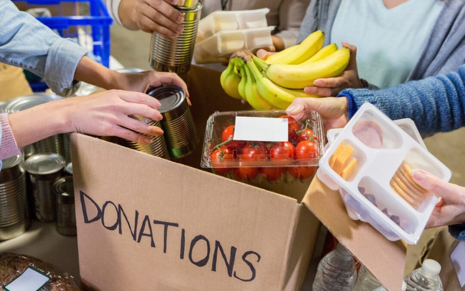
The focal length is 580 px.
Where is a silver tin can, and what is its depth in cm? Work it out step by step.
Pixel: (176, 121)
Edge pixels: (167, 86), (185, 155)
Apparent span = √((185 − 167)² + (155 − 86)²) = 71 px
Physical span ≈ 11.9 cm
Depth = focal length × physical span / apparent span = 580 × 11.9 / 71 = 97.2 cm
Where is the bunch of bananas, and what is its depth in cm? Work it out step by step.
Pixel: (282, 72)
Edge pixels: (224, 89), (349, 53)
Apparent span = √((349 − 224)² + (89 − 53)²) = 130 px
Physical span ≈ 22.1 cm
Depth = focal length × physical span / apparent span = 580 × 22.1 / 130 = 98.6 cm
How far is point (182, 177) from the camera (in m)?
0.781
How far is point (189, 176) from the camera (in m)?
0.776
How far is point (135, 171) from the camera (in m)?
0.812
